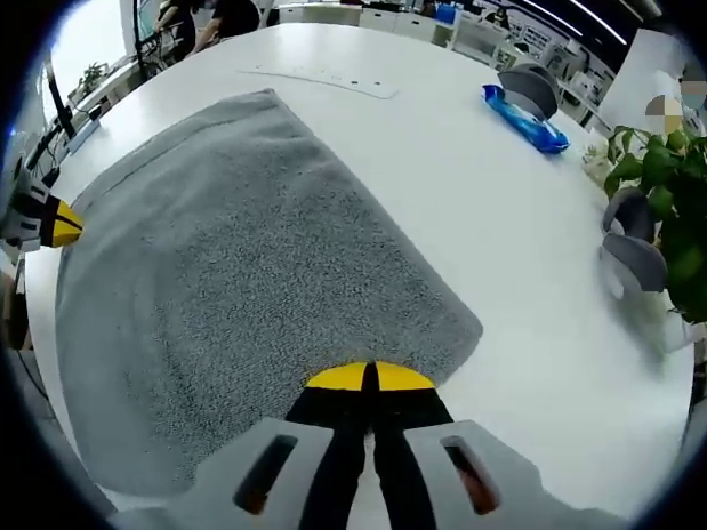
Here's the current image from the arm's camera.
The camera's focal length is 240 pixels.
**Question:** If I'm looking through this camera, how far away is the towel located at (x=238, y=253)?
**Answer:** About 13.6 cm

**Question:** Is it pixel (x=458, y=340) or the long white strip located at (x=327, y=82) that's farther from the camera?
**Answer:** The long white strip located at (x=327, y=82)

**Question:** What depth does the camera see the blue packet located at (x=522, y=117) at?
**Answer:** About 25.2 cm

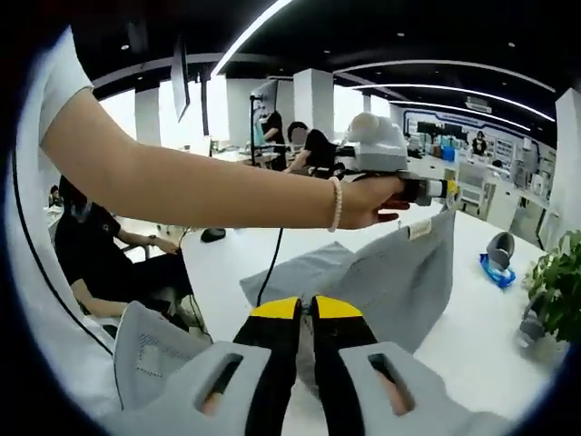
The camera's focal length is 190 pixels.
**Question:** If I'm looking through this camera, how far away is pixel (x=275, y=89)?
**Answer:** About 157.9 cm

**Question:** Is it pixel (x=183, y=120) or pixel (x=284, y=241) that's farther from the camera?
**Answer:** Pixel (x=183, y=120)

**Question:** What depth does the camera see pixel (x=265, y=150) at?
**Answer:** About 245.0 cm

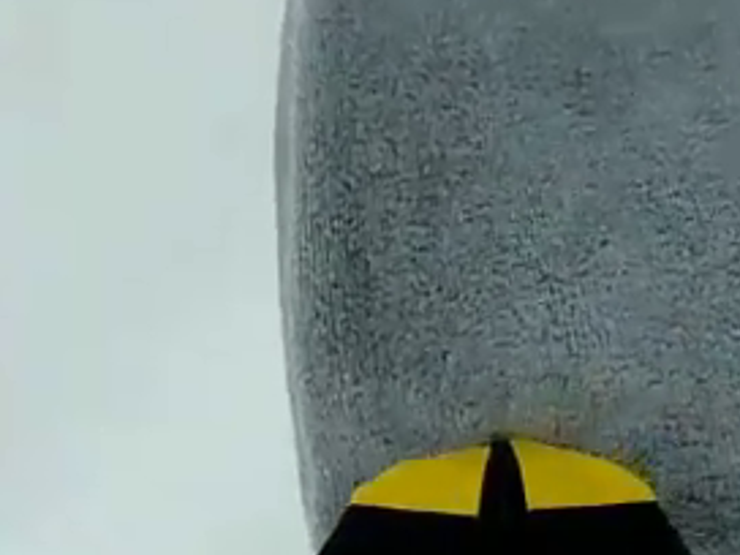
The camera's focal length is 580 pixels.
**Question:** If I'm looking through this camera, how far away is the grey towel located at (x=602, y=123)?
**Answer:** About 12.2 cm

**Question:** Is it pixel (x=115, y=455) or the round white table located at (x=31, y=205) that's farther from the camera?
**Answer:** The round white table located at (x=31, y=205)

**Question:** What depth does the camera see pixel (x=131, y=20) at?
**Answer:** About 21.9 cm

